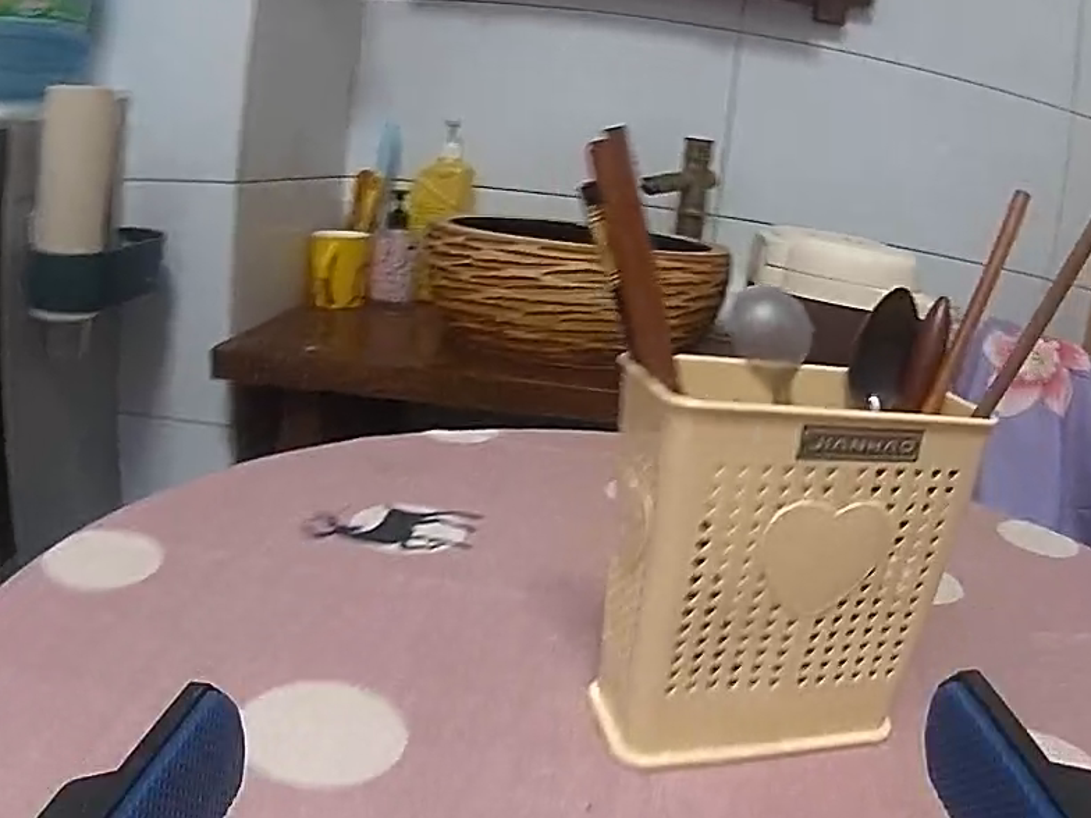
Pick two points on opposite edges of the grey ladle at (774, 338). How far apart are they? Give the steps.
True size ≈ 4.0 cm
Opposite edges: (737, 293), (798, 366)
Size in the image = √((798 − 737)² + (366 − 293)²) = 95 px
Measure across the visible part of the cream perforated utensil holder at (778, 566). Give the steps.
True size ≈ 16.7 cm
Opposite edges: (771, 755), (809, 366)
Size in the image = √((809 − 771)² + (755 − 366)²) = 391 px
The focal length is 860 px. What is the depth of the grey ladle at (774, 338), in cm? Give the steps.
Distance from the camera = focal length × true size ÷ size in the image = 860 × 4.0 ÷ 95 = 36.2 cm
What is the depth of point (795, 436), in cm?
28.6
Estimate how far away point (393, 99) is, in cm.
123.4
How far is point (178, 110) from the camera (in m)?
0.866
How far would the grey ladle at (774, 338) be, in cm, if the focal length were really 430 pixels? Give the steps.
Distance from the camera = focal length × true size ÷ size in the image = 430 × 4.0 ÷ 95 = 18.1 cm
